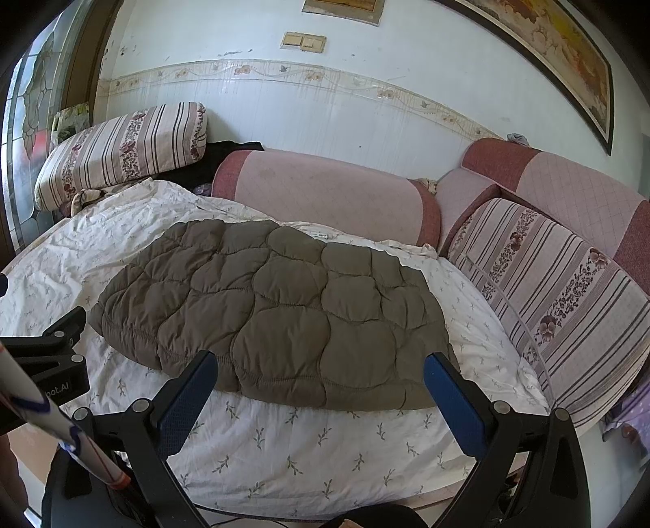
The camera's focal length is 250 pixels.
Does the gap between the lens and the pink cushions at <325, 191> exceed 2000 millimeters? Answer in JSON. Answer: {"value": false}
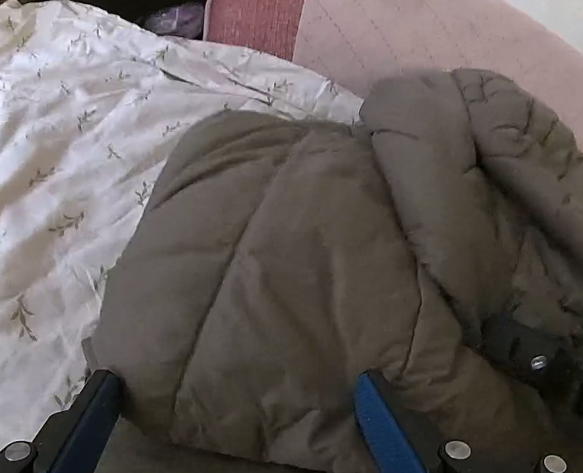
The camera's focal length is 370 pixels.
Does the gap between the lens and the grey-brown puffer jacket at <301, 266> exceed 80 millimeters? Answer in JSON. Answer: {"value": true}
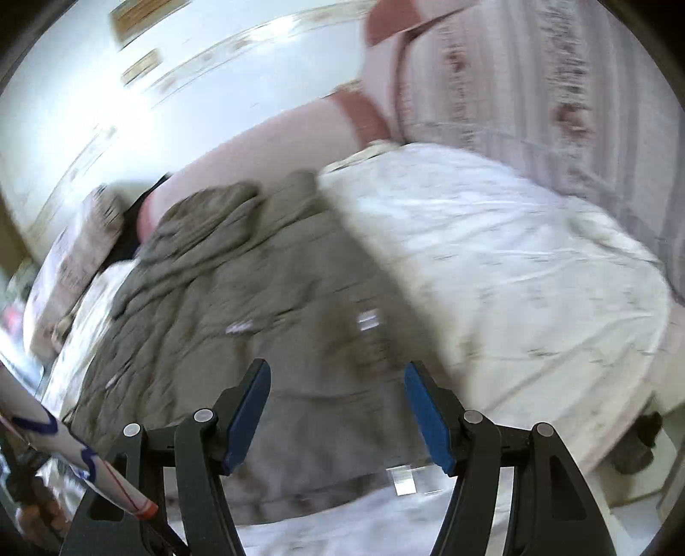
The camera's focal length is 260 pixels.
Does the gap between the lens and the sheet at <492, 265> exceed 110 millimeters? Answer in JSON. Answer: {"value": true}
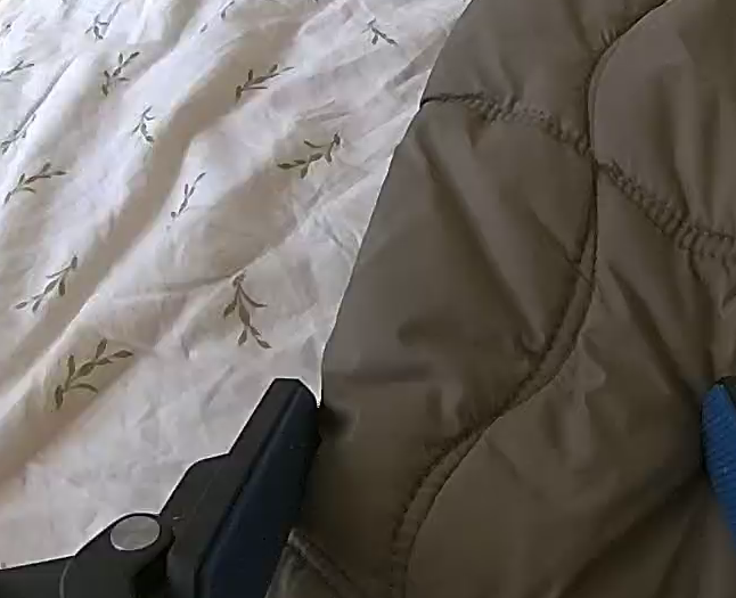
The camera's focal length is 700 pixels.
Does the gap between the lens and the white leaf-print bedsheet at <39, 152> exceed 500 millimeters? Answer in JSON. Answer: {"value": false}
